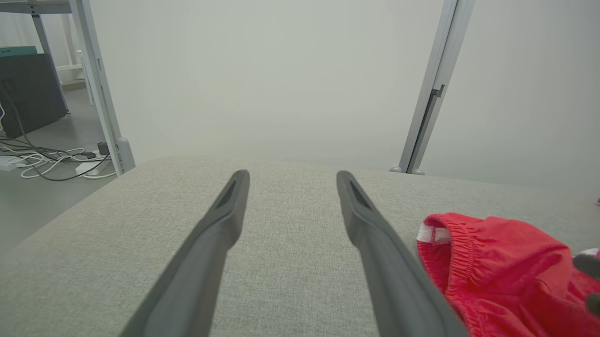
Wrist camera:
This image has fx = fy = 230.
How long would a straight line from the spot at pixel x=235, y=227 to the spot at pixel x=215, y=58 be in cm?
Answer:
roughly 72.1 centimetres
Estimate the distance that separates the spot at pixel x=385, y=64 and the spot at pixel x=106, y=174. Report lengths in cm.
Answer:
roughly 136.7 centimetres
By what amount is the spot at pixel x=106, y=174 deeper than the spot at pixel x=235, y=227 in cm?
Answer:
roughly 106.3 centimetres
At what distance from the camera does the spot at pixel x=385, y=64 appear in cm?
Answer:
roughly 62.2 centimetres
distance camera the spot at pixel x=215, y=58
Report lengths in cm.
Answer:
roughly 68.1 centimetres
